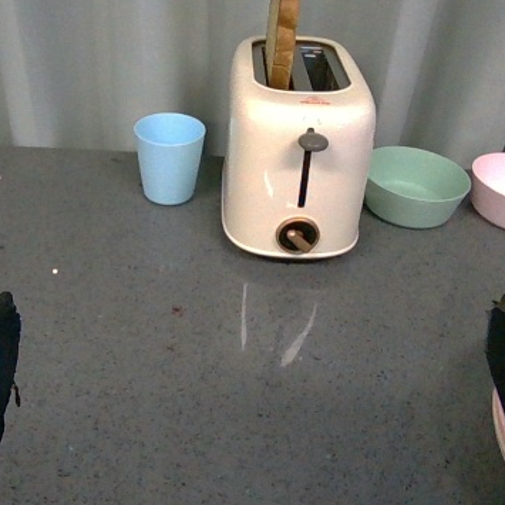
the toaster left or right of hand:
right
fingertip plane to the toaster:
0.347 m
